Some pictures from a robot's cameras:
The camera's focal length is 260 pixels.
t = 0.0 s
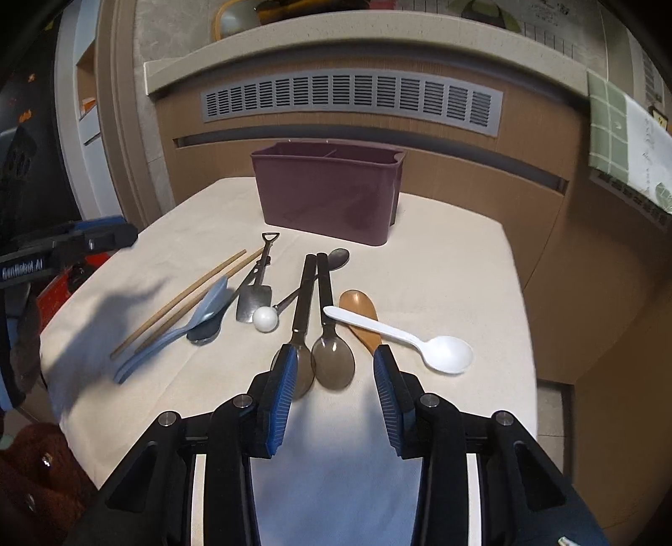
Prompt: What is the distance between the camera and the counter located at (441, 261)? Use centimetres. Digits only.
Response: 29.2

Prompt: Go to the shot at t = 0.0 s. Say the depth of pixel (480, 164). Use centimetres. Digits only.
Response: 34.1

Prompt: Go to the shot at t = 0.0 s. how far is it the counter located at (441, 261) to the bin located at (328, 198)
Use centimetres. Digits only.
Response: 15.5

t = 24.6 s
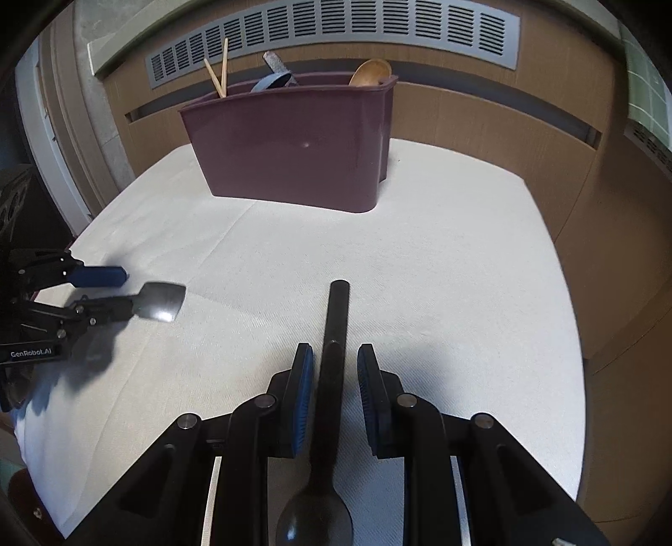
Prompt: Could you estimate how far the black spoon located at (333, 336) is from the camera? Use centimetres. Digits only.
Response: 13.9

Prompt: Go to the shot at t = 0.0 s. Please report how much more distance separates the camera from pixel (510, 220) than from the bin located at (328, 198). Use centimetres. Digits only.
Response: 7.9

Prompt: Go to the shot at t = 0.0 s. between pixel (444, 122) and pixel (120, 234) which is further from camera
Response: pixel (444, 122)

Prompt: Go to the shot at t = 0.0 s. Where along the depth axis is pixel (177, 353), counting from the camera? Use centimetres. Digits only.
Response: 19.7

